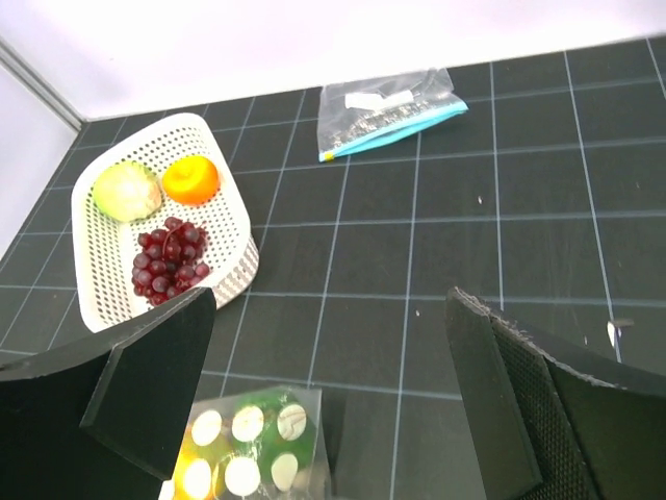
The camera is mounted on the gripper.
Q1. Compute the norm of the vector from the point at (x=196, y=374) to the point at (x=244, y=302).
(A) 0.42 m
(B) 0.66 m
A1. A

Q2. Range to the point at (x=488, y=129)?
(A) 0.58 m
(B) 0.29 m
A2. A

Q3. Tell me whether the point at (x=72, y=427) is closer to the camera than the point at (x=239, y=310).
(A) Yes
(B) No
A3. A

